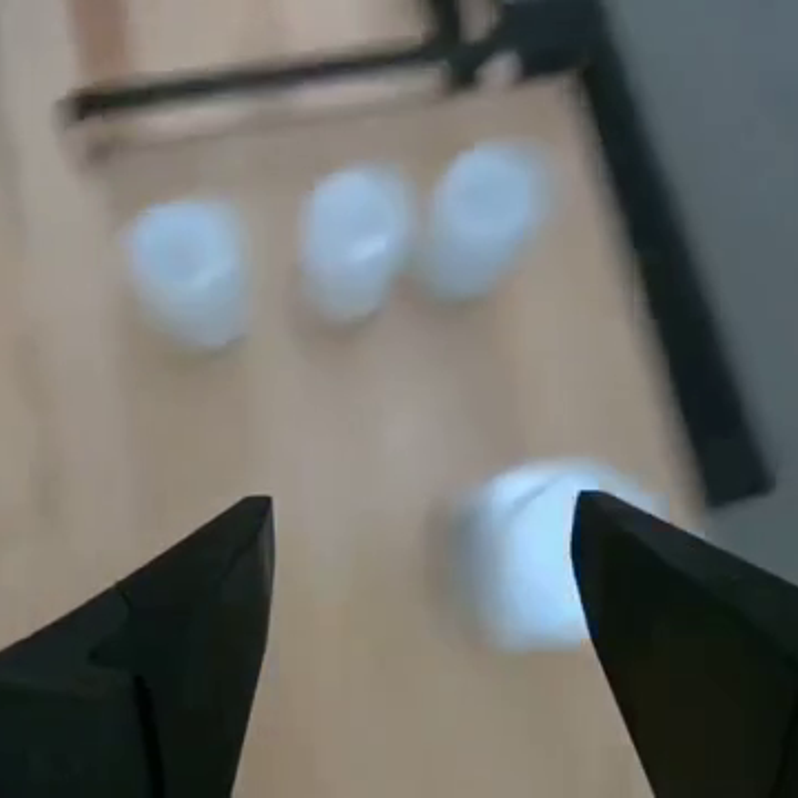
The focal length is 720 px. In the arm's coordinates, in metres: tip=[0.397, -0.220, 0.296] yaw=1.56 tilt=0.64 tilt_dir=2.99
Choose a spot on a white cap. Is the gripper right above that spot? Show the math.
White cap: at (490, 191)
Where the gripper would land: (343, 573)
Gap right in the picture ≈ 0.041 m
Gap up in the picture ≈ 0.114 m
Picture right, in the arm's axes = (cos(yaw), sin(yaw)) = (cos(1.56), sin(1.56)) = (0.011, 1.000)
Picture up, in the arm's axes = (-sin(yaw), cos(yaw)) = (-1.000, 0.011)
Move = gap right × picture right + gap up × picture up = 0.041 × (0.011, 1.000) + 0.114 × (-1.000, 0.011) = (-0.114, 0.042) m
Goal = tip + move = (0.397, -0.220) + (-0.114, 0.042) = (0.283, -0.178) m
Distance to move = √((-0.114)² + 0.042²) = 0.121 m
Lined up (within 0.02 m)? 0.121 ≥ 0.02, so no
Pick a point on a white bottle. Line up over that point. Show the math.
White bottle: at (357, 209)
Where the gripper would land: (343, 573)
Gap right in the picture ≈ -0.001 m
Gap up in the picture ≈ 0.108 m
Picture right, in the arm's axes = (cos(yaw), sin(yaw)) = (cos(1.56), sin(1.56)) = (0.011, 1.000)
Picture up, in the arm's axes = (-sin(yaw), cos(yaw)) = (-1.000, 0.011)
Move = gap right × picture right + gap up × picture up = -0.001 × (0.011, 1.000) + 0.108 × (-1.000, 0.011) = (-0.108, 0.000) m
Goal = tip + move = (0.397, -0.220) + (-0.108, 0.000) = (0.289, -0.220) m
Distance to move = √((-0.108)² + 0.000²) = 0.108 m
Lined up to begin with (within 0.02 m)? 0.108 ≥ 0.02, so no
